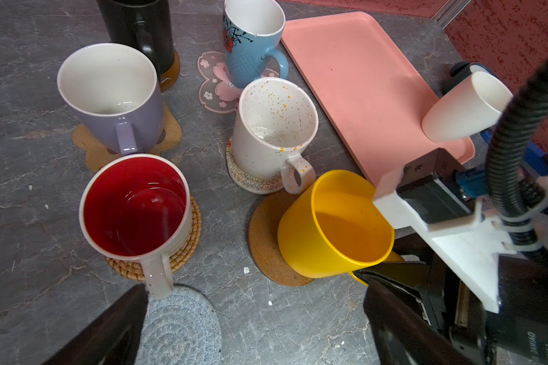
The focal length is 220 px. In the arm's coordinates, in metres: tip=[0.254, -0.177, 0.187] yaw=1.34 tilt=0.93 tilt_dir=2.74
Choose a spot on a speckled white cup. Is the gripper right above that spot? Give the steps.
Speckled white cup: pixel (276, 115)
Spot straight below the gripper: (219, 289)
Offset right in the picture: about 0.059 m
Offset up in the picture: about 0.194 m
Picture right, in the arm's axes = (cos(yaw), sin(yaw)) = (cos(1.34), sin(1.34)) = (0.229, 0.973)
Picture up, in the arm's axes = (-sin(yaw), cos(yaw)) = (-0.973, 0.229)
Move = offset right * picture right + offset up * picture up = 0.059 * (0.229, 0.973) + 0.194 * (-0.973, 0.229) = (-0.175, 0.102) m
Goal = tip + move = (0.254, -0.177) + (-0.175, 0.102) = (0.079, -0.075) m
Length of the move = sqrt((-0.175)^2 + 0.102^2) = 0.203 m
Lined up (within 0.02 m)? 0.203 >= 0.02, so no
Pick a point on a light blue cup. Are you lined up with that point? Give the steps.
Light blue cup: pixel (255, 21)
Spot straight below the gripper: (219, 289)
Offset right in the picture: about 0.024 m
Offset up in the picture: about 0.329 m
Picture right, in the arm's axes = (cos(yaw), sin(yaw)) = (cos(1.34), sin(1.34)) = (0.229, 0.973)
Picture up, in the arm's axes = (-sin(yaw), cos(yaw)) = (-0.973, 0.229)
Move = offset right * picture right + offset up * picture up = 0.024 * (0.229, 0.973) + 0.329 * (-0.973, 0.229) = (-0.315, 0.099) m
Goal = tip + move = (0.254, -0.177) + (-0.315, 0.099) = (-0.061, -0.078) m
Length of the move = sqrt((-0.315)^2 + 0.099^2) = 0.330 m
Lined up (within 0.02 m)? 0.330 >= 0.02, so no
